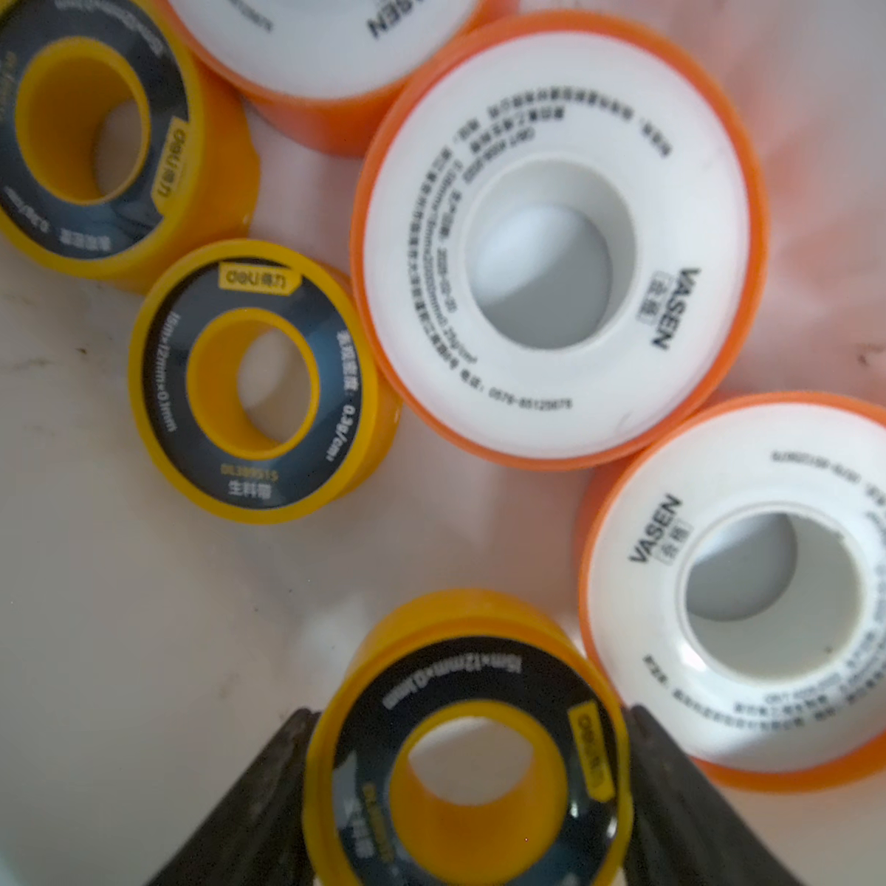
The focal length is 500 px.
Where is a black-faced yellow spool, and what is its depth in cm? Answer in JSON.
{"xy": [464, 653], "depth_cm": 7.9}
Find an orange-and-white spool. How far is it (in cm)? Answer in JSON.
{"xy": [798, 687], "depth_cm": 9.4}
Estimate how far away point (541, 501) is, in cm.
11.7
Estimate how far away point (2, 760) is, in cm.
7.2
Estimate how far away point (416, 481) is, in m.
0.119
